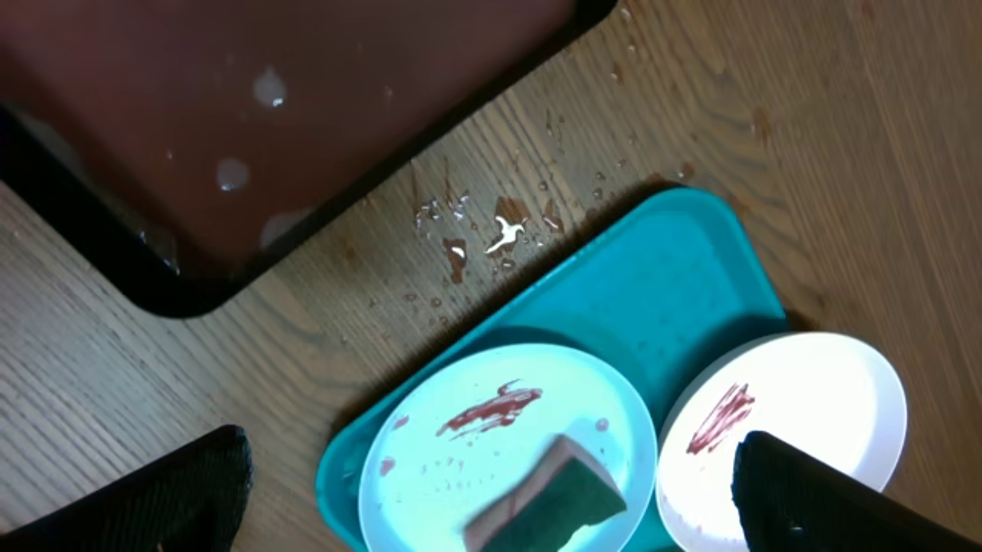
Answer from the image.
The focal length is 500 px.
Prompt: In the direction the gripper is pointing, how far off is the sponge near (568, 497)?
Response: roughly 14.3 centimeters

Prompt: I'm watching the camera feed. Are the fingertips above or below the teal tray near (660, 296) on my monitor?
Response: below

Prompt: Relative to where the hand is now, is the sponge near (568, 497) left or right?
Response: right

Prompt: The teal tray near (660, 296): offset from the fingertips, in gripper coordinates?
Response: right 10.7 centimeters / down 7.8 centimeters / forward 20.9 centimeters

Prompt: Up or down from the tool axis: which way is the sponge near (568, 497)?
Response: down

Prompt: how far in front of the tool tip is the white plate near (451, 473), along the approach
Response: roughly 15.3 centimeters

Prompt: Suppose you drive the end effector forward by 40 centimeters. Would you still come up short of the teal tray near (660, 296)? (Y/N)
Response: N

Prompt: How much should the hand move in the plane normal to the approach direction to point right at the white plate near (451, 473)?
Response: left 2.5 centimeters / down 17.2 centimeters

